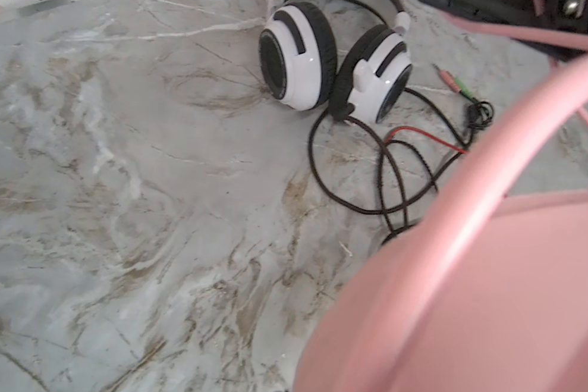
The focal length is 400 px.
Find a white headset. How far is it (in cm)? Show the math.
Location: (361, 91)
Opposite edges: (262, 30), (409, 57)
Size in the image = sqrt((409 - 262)^2 + (57 - 30)^2) = 149 px
Actual size: about 14.8 cm
Depth = focal length * actual size / size in the image = 400 * 14.8 / 149 = 39.7 cm
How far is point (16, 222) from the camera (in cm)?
35.3
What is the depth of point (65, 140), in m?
0.392
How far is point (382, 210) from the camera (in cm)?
42.0
